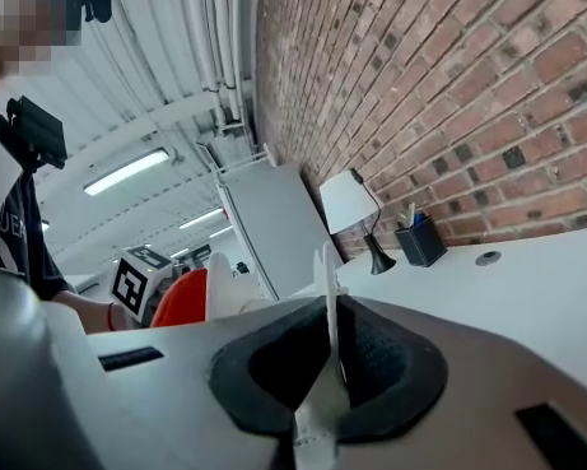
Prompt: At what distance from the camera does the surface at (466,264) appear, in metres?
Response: From the lens, the surface at (466,264) is about 0.335m away.

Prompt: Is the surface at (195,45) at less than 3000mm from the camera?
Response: Yes.

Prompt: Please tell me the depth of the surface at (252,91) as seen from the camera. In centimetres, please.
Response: The camera sees the surface at (252,91) at a depth of 182.2cm.

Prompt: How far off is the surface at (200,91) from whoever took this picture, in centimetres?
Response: The range from the camera to the surface at (200,91) is 179.0cm.

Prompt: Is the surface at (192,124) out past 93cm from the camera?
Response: Yes.

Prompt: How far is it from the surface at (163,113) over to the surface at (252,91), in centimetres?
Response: The vector from the surface at (163,113) to the surface at (252,91) has a length of 104.7cm.

